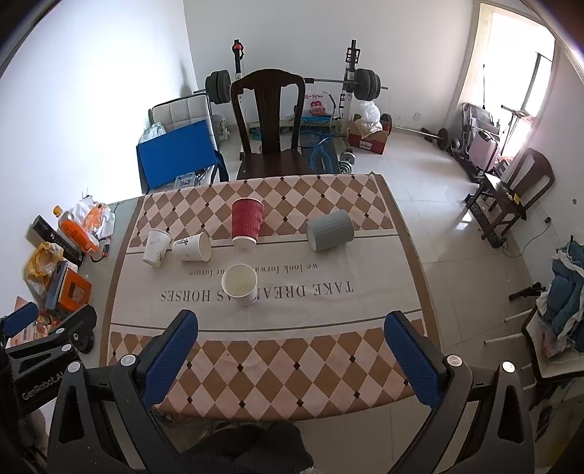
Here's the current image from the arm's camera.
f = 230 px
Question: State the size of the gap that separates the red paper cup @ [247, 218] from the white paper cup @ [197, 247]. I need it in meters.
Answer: roughly 0.071 m

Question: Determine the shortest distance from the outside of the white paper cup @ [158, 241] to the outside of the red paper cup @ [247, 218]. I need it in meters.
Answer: roughly 0.192 m

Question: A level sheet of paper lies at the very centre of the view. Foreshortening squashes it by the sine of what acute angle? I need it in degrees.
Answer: roughly 55 degrees

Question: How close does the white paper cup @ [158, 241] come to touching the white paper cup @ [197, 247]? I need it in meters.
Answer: roughly 0.036 m

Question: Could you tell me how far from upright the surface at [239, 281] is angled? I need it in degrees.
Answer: roughly 60 degrees

